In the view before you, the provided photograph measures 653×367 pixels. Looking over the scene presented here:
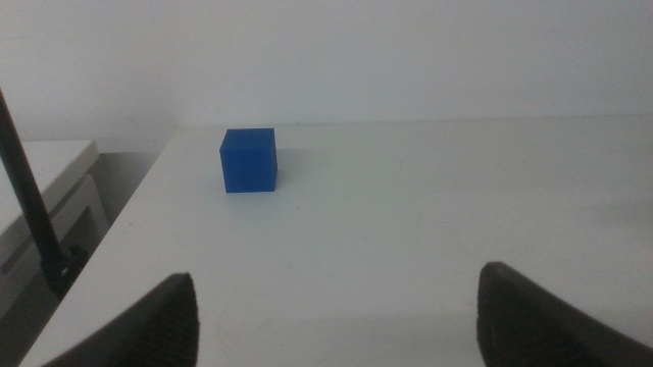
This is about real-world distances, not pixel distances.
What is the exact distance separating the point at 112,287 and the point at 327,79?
0.379 m

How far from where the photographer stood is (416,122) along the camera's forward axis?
0.648 metres

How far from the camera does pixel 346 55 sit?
1.996 feet

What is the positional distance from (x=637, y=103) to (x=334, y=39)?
0.423 meters

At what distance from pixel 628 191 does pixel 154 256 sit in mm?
463

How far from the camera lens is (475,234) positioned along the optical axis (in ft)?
1.364

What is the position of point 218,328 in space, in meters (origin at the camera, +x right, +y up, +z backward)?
(-0.081, -0.102, -0.331)

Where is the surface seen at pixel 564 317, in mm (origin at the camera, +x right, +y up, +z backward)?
(44, -25, -87)

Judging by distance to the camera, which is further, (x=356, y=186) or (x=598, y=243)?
(x=356, y=186)

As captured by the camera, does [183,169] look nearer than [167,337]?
No

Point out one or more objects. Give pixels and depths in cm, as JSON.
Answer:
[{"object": "blue cube", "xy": [250, 161], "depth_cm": 47.3}]

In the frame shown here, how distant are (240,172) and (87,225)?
0.291 m

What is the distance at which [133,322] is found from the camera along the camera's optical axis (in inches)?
3.52

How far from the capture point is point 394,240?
1.356ft

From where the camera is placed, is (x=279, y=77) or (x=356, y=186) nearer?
(x=356, y=186)

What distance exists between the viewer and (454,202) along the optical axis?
46.3 cm

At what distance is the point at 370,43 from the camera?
0.600 m

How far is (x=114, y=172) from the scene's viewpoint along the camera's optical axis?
2.304ft
